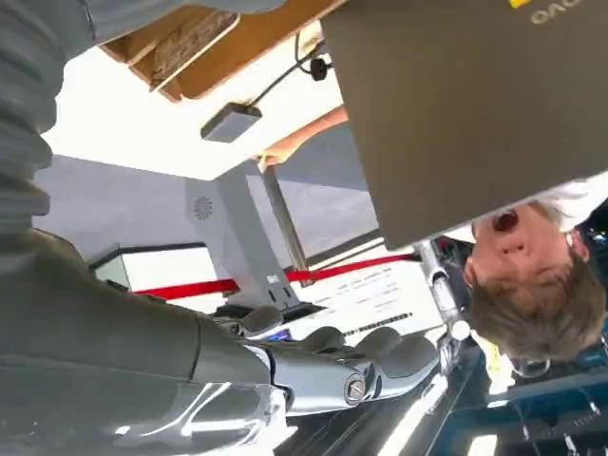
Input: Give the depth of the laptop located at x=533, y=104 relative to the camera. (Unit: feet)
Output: around 0.9 feet
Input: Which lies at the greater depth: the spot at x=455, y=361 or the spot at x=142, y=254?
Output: the spot at x=455, y=361
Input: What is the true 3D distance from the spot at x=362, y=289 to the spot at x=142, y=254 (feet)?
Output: around 13.4 feet
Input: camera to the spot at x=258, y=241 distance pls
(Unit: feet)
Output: around 5.1 feet
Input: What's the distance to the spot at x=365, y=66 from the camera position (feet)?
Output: around 1.1 feet
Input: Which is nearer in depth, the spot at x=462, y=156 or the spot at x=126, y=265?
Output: the spot at x=462, y=156
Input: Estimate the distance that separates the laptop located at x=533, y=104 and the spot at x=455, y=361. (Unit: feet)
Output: around 15.9 feet
